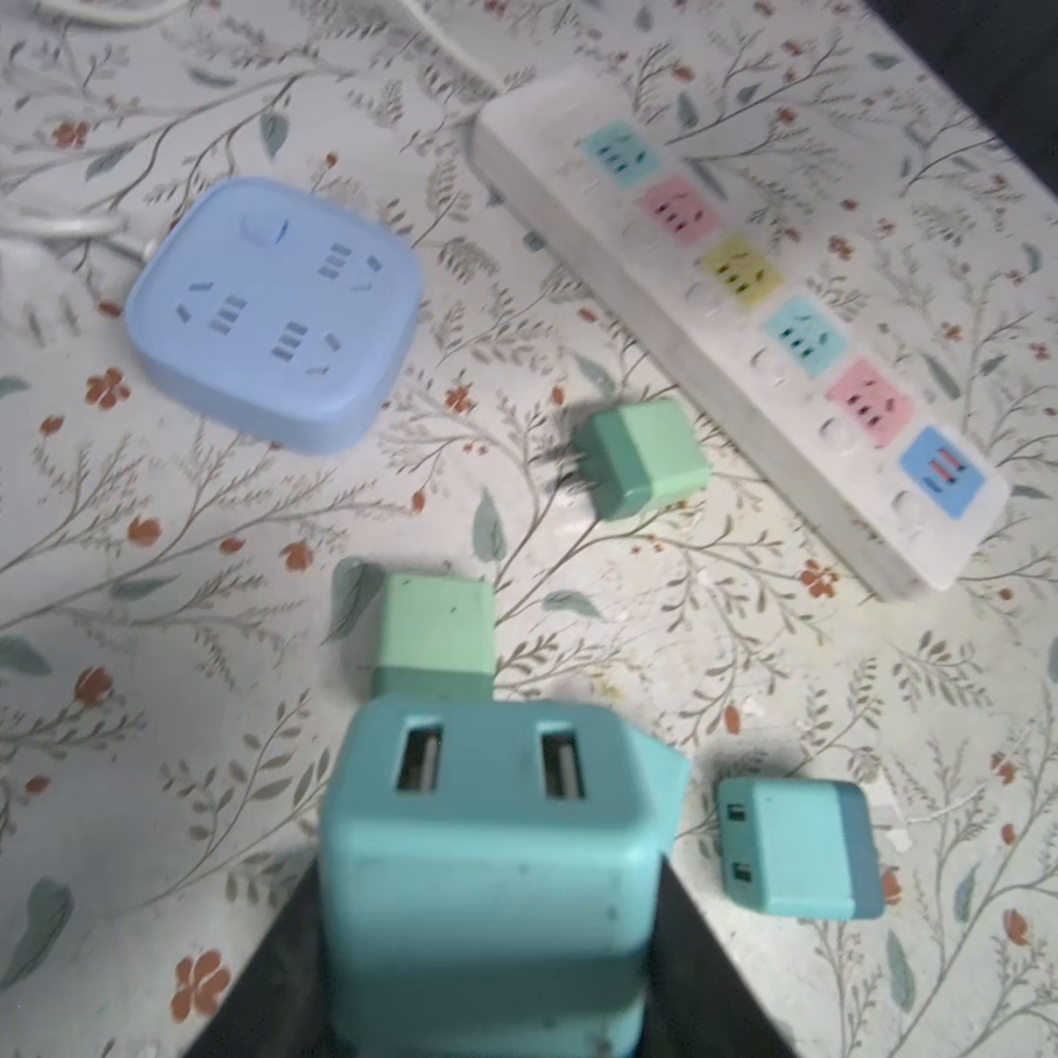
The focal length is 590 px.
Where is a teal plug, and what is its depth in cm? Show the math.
Position in the image: (502, 813)
Edges: (319, 869), (657, 886)
Size in the image = sqrt((657 - 319)**2 + (886 - 869)**2) = 338 px
Physical size ~ 3.8 cm
Distance from the camera = focal length * physical size / size in the image = 590 * 3.8 / 338 = 6.6 cm
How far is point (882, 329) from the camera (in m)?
0.341
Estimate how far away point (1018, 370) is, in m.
0.350
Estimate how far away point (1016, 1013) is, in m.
0.223
